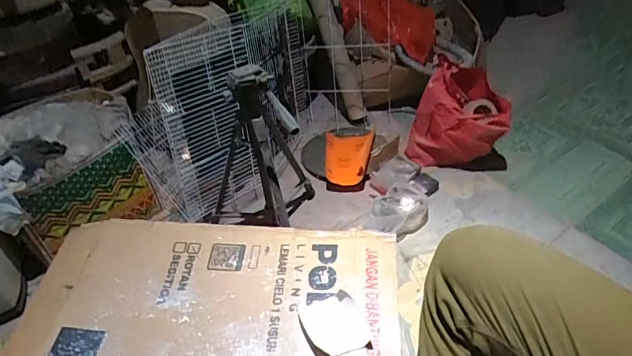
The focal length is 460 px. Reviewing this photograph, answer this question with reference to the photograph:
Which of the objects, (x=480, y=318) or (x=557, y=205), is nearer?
(x=480, y=318)

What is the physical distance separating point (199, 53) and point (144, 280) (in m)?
0.608

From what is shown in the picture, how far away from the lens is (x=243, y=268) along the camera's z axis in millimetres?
698

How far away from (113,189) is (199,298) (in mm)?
675

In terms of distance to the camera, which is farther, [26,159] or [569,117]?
[569,117]

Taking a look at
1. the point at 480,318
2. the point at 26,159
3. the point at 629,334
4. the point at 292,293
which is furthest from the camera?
the point at 26,159

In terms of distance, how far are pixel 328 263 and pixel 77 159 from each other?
0.759 metres

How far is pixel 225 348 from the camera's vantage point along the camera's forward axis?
0.611 meters

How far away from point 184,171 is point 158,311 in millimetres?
616

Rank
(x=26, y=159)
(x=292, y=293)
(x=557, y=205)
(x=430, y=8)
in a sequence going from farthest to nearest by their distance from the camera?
(x=430, y=8), (x=557, y=205), (x=26, y=159), (x=292, y=293)

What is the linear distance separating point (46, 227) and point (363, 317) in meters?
0.881

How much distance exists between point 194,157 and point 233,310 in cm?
64.3

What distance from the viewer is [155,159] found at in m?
1.208

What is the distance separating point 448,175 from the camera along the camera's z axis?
1.424 meters

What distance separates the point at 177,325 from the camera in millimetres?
636

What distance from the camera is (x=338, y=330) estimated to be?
0.615 meters

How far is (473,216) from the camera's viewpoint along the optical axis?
51.63 inches

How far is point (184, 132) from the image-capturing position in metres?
1.152

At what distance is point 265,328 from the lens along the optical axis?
631 mm

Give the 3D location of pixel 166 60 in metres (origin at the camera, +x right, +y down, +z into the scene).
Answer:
(-0.338, -0.265, 1.037)

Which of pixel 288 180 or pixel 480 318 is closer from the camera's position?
pixel 480 318

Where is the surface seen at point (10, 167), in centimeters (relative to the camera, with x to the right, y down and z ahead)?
(-76.2, -2.7, 114.5)

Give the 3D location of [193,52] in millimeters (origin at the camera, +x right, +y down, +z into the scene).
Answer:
(-288, -295, 1081)
